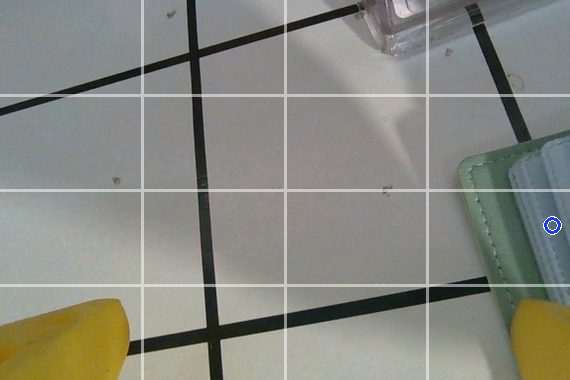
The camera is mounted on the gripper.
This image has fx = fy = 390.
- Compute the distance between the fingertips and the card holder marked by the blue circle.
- 6.2 cm
